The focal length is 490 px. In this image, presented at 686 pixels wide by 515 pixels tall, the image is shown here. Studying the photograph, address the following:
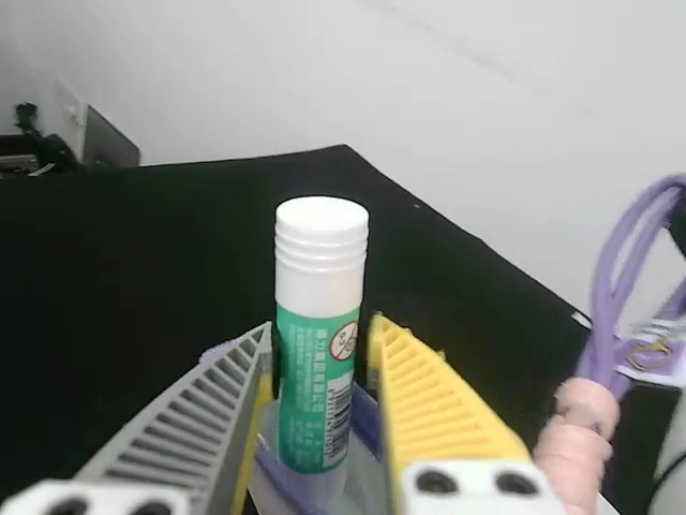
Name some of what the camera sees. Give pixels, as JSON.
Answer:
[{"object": "glue stick", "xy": [318, 354]}]

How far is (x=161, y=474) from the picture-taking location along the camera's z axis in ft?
0.26

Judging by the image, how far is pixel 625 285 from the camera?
0.620 feet

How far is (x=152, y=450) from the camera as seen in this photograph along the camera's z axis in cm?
8.4

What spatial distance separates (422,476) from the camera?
7.6cm

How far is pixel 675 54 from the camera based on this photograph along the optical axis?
41.8cm

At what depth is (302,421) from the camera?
135mm

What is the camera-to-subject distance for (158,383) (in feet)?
1.22

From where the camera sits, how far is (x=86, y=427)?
12.98 inches
